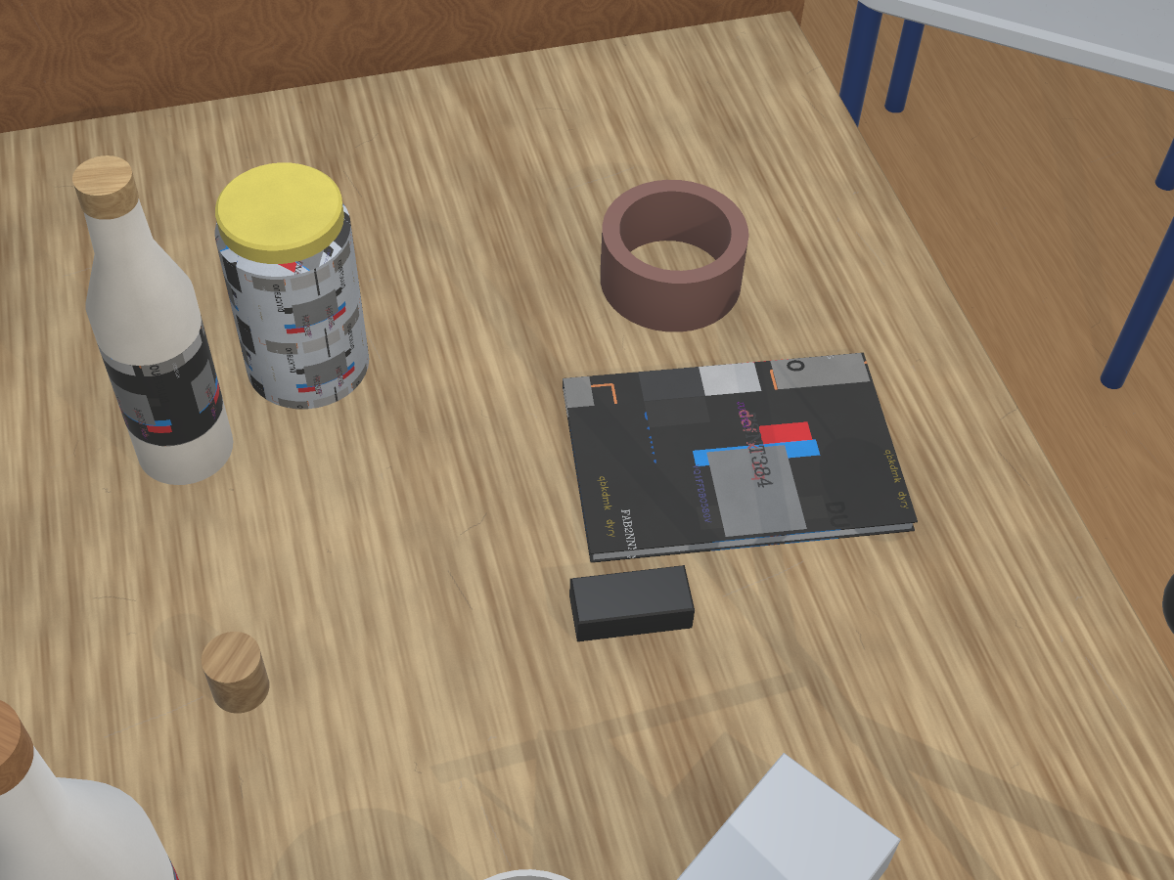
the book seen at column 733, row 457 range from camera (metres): 0.956
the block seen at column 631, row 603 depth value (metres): 0.874
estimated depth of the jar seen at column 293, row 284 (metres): 0.885
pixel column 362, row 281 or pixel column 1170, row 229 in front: pixel column 362, row 281
